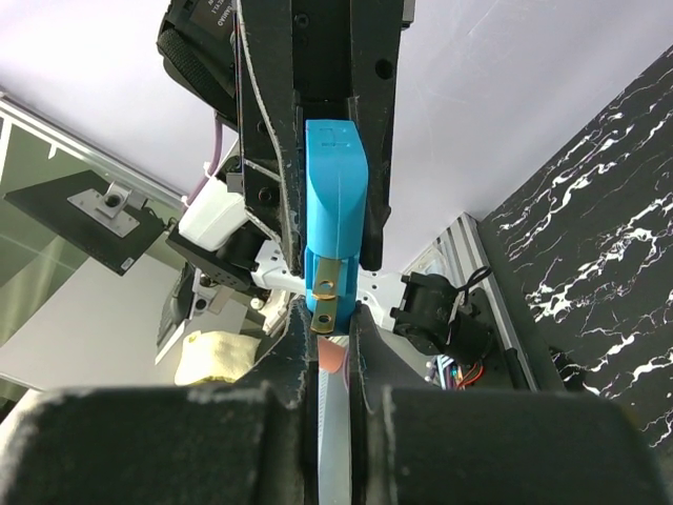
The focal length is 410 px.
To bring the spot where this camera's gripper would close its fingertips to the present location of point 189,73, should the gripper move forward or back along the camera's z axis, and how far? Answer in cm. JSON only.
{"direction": "forward", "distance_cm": 10.6}

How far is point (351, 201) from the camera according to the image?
0.11m

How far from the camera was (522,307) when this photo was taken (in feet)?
1.79

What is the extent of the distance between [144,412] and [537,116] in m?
0.77

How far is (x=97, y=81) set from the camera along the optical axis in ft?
2.23

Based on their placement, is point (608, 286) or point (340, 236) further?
point (608, 286)

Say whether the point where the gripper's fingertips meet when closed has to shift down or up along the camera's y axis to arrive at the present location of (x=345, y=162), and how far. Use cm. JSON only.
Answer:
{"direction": "up", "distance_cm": 4.4}

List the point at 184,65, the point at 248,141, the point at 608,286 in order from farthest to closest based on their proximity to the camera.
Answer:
the point at 608,286 > the point at 184,65 > the point at 248,141

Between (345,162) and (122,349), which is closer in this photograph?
(345,162)

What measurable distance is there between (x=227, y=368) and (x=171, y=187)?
1.59 m

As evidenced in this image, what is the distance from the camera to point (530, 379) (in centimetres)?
47.4

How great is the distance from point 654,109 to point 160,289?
7.987 ft

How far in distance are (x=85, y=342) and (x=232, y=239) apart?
1861mm

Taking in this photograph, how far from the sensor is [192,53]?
24.1cm

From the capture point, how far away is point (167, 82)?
673 mm

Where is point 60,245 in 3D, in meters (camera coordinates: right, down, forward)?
(-2.076, -0.084, 3.020)

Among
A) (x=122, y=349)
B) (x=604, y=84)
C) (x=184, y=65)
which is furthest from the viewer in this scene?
(x=122, y=349)

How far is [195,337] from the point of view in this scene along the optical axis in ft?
7.46

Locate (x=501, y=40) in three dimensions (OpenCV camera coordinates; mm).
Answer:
(241, -326, 613)

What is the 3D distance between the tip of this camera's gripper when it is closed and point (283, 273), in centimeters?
38.3

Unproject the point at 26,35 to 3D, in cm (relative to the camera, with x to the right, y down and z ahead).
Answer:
(-49.7, -35.1, 64.7)

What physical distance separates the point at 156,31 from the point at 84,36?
0.392 feet

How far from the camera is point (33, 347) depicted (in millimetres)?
1824

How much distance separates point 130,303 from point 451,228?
2.01 meters

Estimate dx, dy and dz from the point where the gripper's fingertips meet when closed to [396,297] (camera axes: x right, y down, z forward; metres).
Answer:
(0.071, 0.030, 0.360)

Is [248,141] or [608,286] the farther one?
[608,286]

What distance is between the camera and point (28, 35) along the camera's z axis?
0.65 meters
